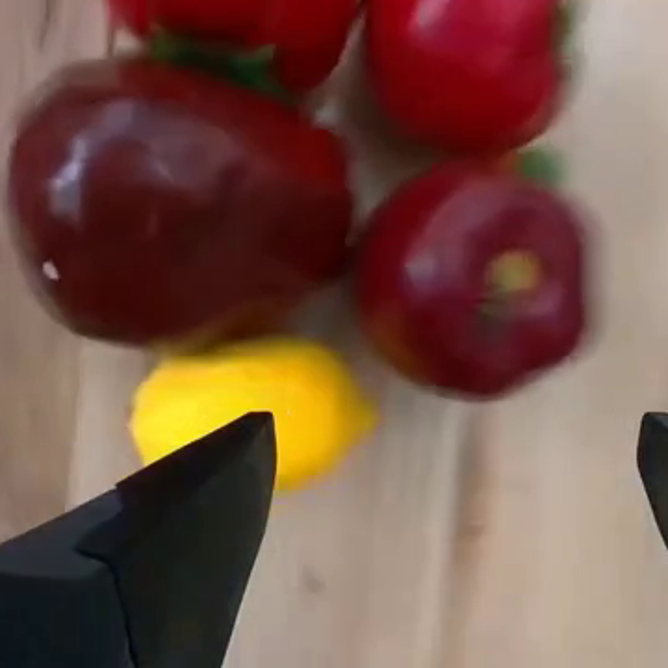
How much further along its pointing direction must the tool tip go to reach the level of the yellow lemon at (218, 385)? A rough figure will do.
~5 centimetres.
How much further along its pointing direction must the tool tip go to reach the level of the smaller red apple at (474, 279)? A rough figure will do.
~5 centimetres.
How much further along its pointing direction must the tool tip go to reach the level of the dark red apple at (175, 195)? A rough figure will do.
~4 centimetres.
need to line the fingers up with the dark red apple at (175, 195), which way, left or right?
Left.
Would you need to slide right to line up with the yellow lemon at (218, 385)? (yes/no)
No.
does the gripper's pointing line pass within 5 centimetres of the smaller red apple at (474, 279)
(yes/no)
Yes.
